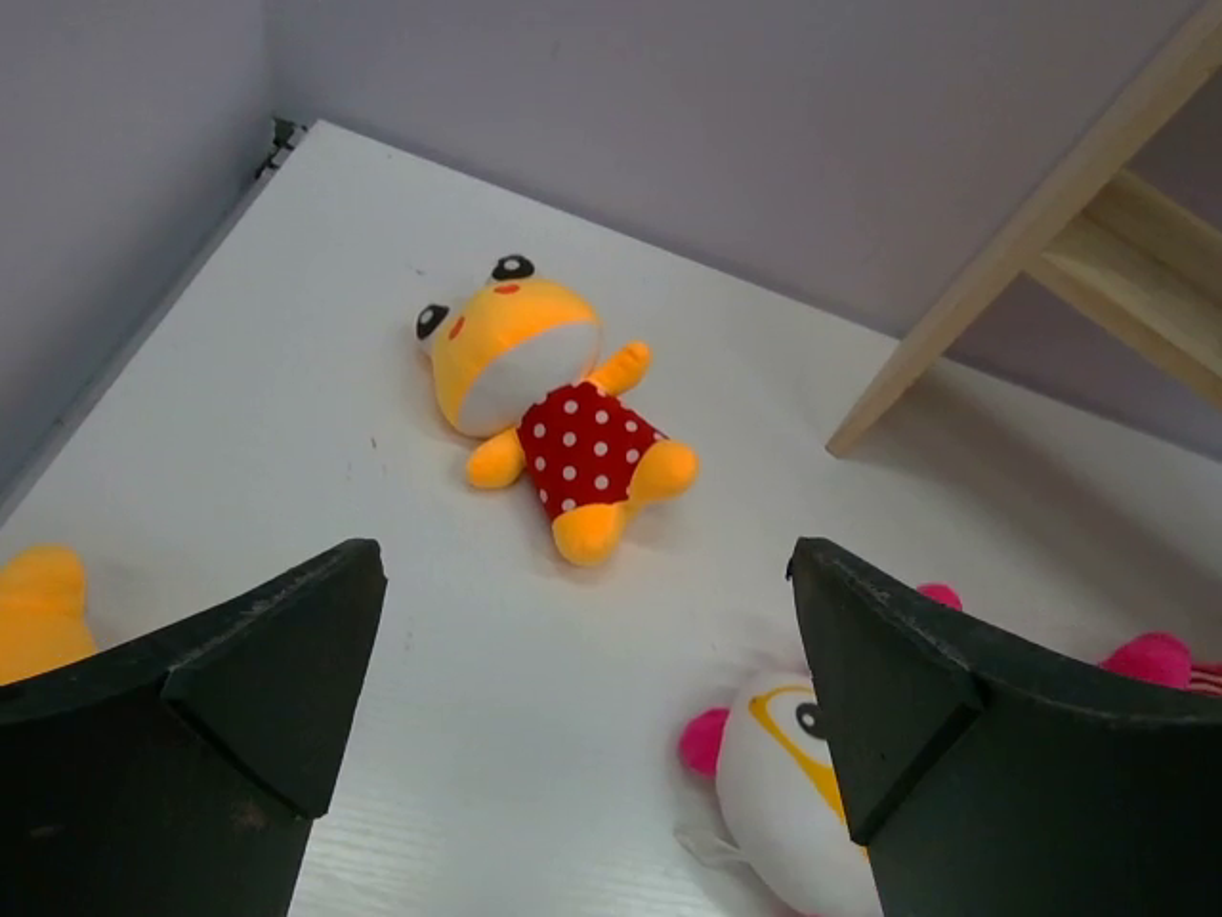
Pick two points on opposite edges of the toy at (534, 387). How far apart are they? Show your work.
Actual size: about 16.2 cm
Edges: (465, 306), (639, 509)
Apparent size = sqrt((639 - 465)^2 + (509 - 306)^2) = 267 px
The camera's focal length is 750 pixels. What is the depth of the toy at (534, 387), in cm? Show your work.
Distance = focal length * actual size / apparent size = 750 * 16.2 / 267 = 45.5 cm
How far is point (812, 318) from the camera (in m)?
0.68
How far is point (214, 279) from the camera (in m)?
0.49
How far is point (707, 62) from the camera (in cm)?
54.2
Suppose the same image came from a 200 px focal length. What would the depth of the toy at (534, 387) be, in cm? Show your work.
Distance = focal length * actual size / apparent size = 200 * 16.2 / 267 = 12.1 cm
